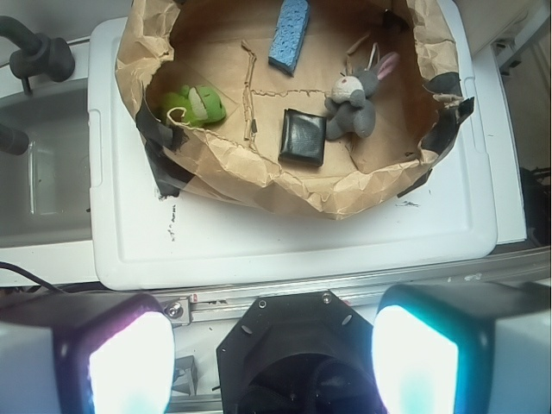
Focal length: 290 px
Checking: how far is the spot at (370, 272) from my camera right now? Measure in mm. 280 mm
Checking: how far is the spot at (138, 147) from my camera right now? Measure in mm. 296 mm
Checking: how far is the spot at (369, 267) from my camera right now? Measure in mm. 279 mm
Checking: how far is the spot at (209, 105) from my camera right now? Measure in mm. 266 mm
Checking: how far is the spot at (403, 134) from my camera right now? Measure in mm. 283 mm
Checking: how far is the spot at (97, 34) from my camera right now? Measure in mm. 312 mm
